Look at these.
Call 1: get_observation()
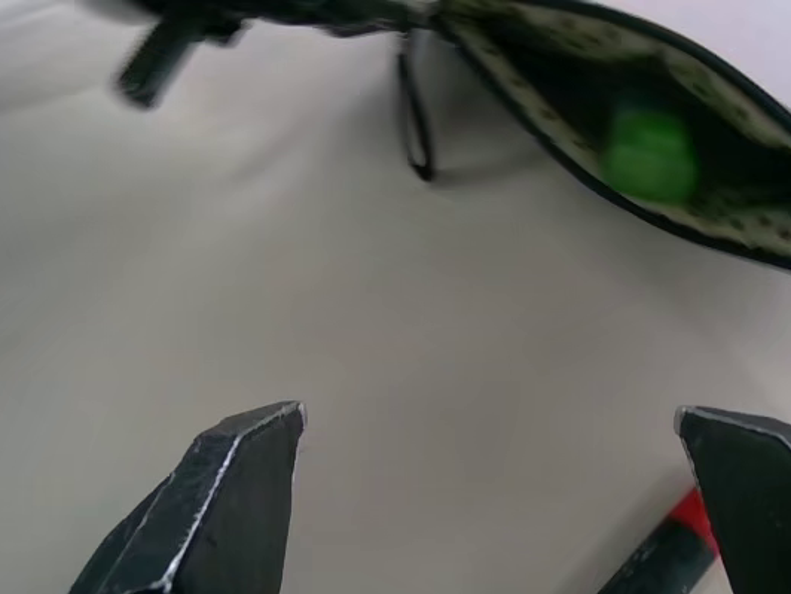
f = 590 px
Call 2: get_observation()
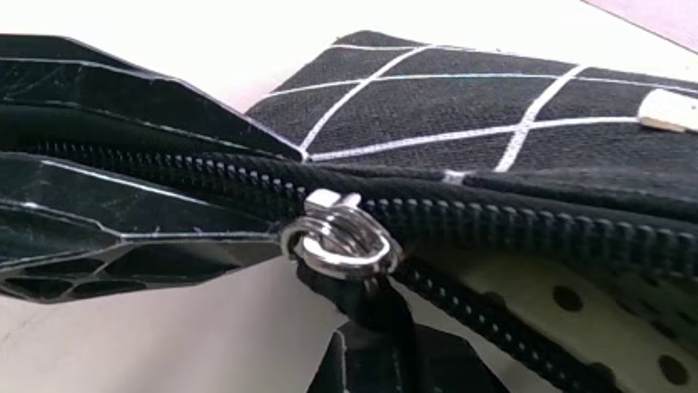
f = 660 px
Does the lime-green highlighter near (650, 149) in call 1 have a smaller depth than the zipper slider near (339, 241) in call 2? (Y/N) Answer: N
